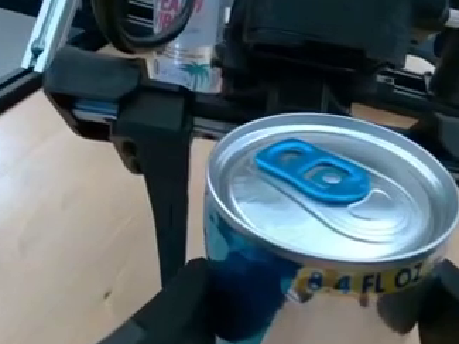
Approach-axis distance from fingertips to the can at (182, 67), please. Give it in mm. Roughly is fine. Leave out the unit.
Answer: 289
State whether the can at (182, 67) appears left or right of the gripper.
Answer: left
how far do my fingers have to go to hit the canned beverage at (334, 207), each way
Give it in mm. Roughly is fine.
Answer: right 2, up 26, back 16
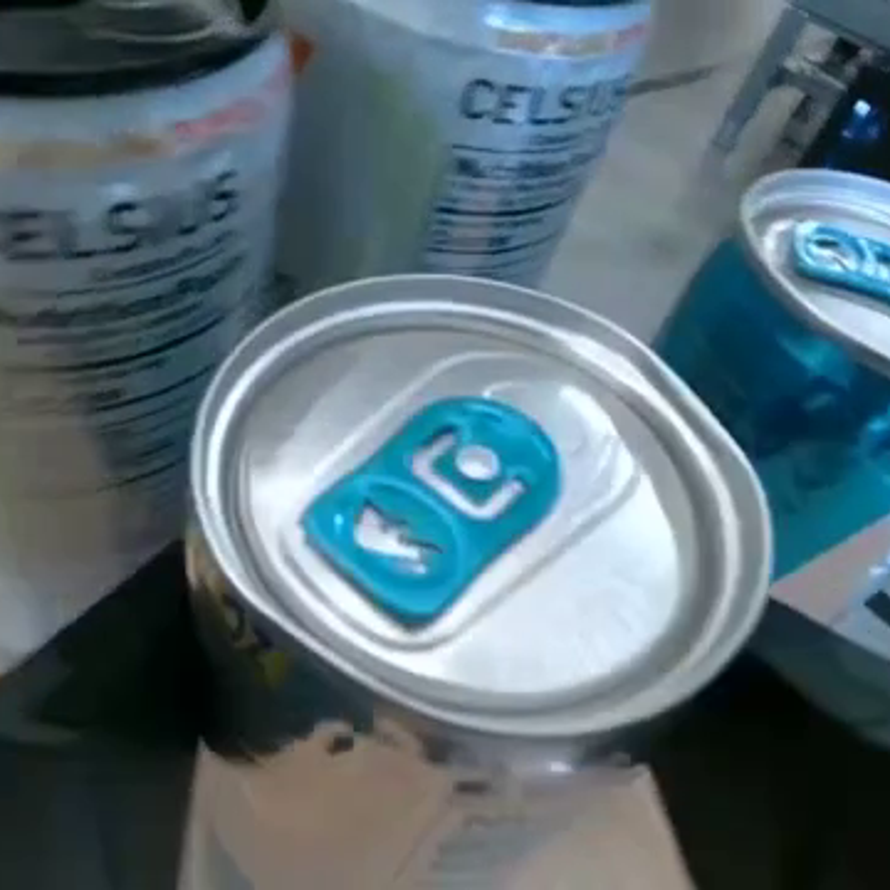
Approach-axis distance from fingertips to the can at (458, 90), please. Give it in mm. Roughly is fine. Leave out the unit.
Answer: 21
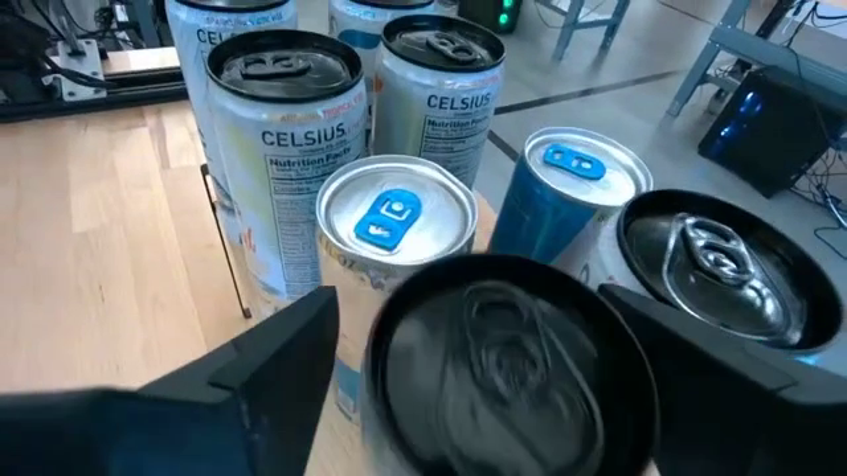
Approach-axis distance from fingertips to the canned beverage at (395, 205), please. Give it in mm. Roughly is fine. Leave out the unit.
Answer: 41
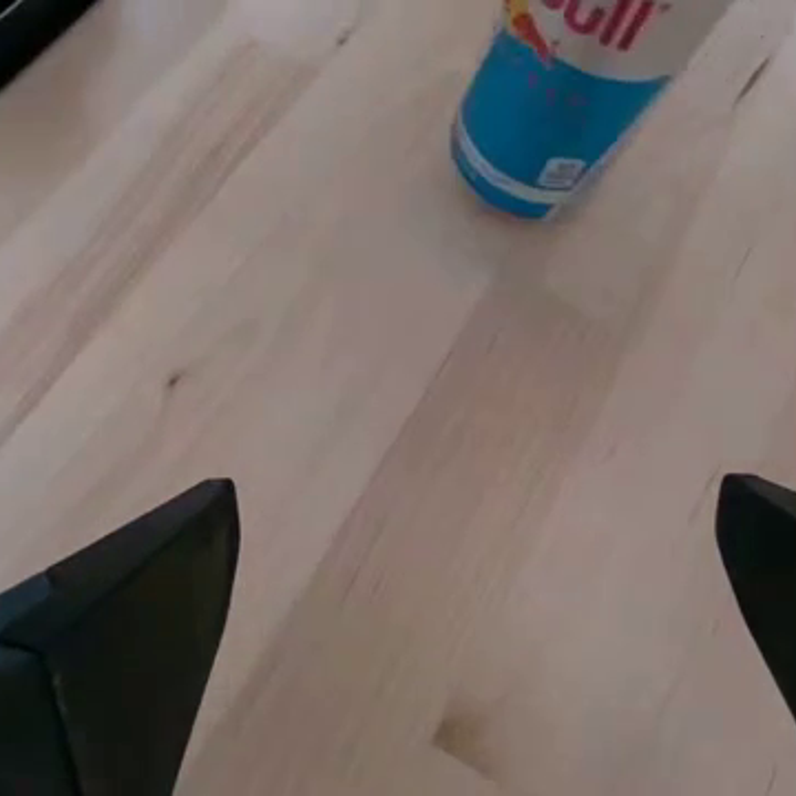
Approach-axis distance from fingertips to the canned beverage at (584, 58), please. Give it in mm. Roughly is fine. Leave out the unit.
Answer: 86
